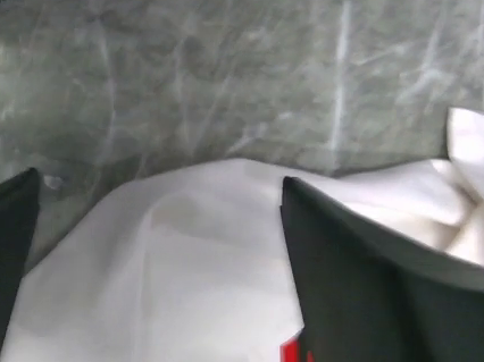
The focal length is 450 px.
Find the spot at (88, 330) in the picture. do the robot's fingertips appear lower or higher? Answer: higher
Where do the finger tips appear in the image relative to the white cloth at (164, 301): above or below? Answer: above
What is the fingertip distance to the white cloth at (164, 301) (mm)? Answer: ~102mm
